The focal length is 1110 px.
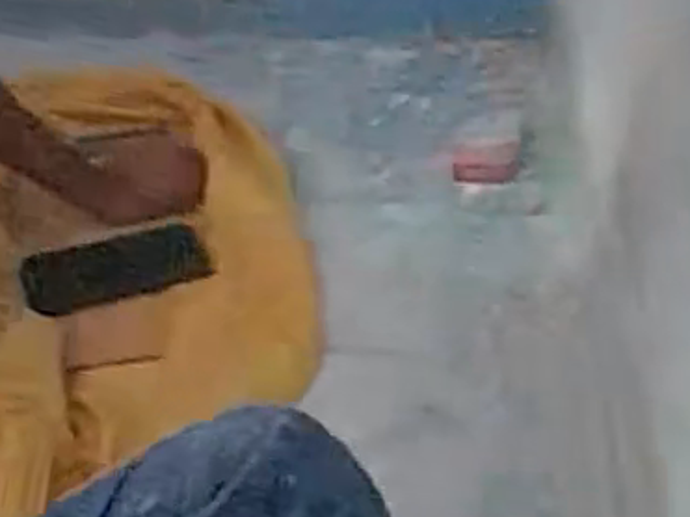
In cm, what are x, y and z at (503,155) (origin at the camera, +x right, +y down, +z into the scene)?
(15.1, -9.9, 107.1)

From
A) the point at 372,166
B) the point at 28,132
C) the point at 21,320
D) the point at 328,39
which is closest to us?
the point at 21,320

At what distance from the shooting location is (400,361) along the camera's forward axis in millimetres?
889

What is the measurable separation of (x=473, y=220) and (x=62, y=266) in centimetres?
37.0

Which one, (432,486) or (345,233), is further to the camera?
(345,233)

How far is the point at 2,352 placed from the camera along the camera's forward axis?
2.770 feet

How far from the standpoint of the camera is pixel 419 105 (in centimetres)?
115.2

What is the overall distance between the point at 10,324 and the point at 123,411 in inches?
4.70

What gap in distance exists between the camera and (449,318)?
3.014ft

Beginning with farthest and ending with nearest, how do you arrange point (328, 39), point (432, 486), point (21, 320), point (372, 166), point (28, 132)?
point (328, 39) > point (372, 166) > point (28, 132) > point (21, 320) > point (432, 486)

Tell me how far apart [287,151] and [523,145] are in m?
0.229

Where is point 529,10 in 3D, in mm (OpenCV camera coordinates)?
(198, -267, 1201)

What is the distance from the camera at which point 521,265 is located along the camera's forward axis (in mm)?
951

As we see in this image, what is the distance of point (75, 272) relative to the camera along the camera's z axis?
94.2 cm

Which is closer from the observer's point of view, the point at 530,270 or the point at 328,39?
the point at 530,270

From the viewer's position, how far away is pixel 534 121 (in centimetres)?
109.6

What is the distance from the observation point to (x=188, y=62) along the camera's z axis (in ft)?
4.131

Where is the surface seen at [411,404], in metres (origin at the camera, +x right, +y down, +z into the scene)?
(0.051, 0.112, 0.854)

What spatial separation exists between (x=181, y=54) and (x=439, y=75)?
30.0 cm

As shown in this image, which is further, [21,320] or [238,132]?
[238,132]

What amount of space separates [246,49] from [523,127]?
33.9 cm

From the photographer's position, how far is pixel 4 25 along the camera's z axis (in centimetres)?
130.5

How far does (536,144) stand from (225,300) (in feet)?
1.114
